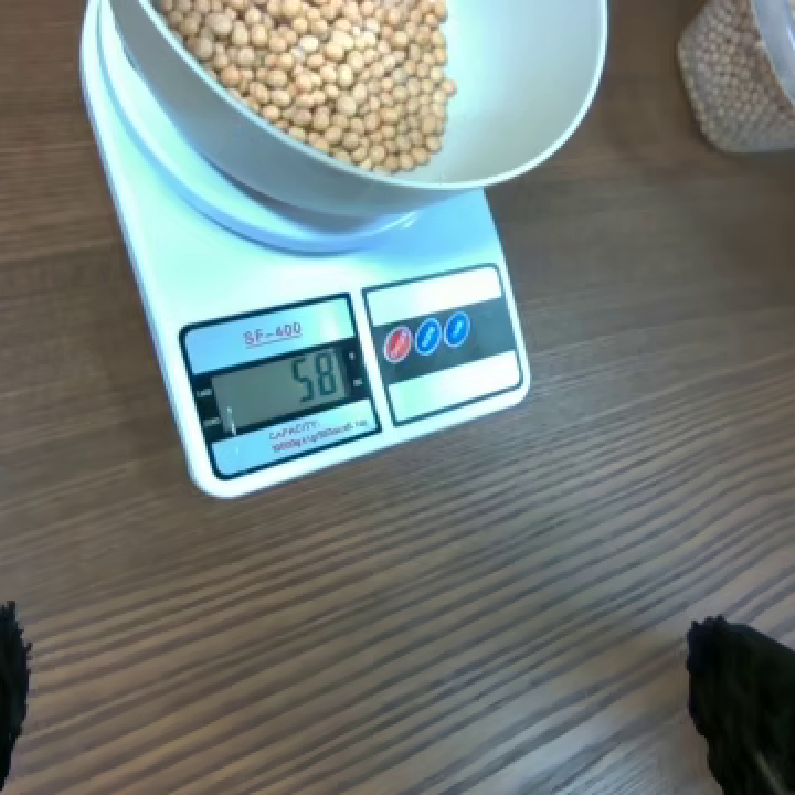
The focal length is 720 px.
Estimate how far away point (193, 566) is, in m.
0.255
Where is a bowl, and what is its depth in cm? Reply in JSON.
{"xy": [528, 47], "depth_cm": 26.3}
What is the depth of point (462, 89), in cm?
28.2
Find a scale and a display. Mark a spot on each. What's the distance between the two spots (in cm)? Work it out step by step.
Scale: pixel (336, 323), depth ≈ 27.1 cm
Display: pixel (281, 387), depth ≈ 26.2 cm
Offset in the image plane ≈ 3.1 cm
Depth offset = 27.1 − 26.2 = 0.9 cm
Total distance = √(offset in the image plane² + depth offset²) = √(3.1² + 0.9²) = 3.2 cm
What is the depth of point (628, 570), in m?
0.339
